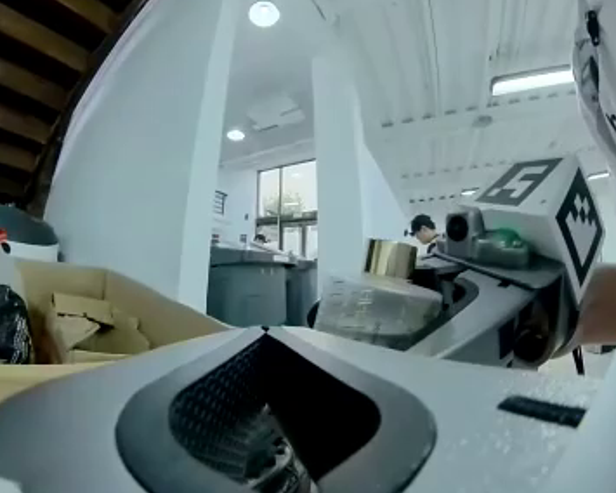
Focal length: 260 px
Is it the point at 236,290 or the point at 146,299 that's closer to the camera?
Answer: The point at 146,299.
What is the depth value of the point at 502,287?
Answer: 13.3 centimetres from the camera.
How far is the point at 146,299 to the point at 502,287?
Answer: I'd say 70.0 centimetres.
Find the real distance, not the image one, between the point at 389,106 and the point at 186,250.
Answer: approx 276.6 centimetres
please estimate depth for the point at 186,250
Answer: 60.7 centimetres or so.
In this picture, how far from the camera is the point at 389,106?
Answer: It's about 257.7 centimetres away.
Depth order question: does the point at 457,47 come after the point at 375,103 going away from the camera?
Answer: No.
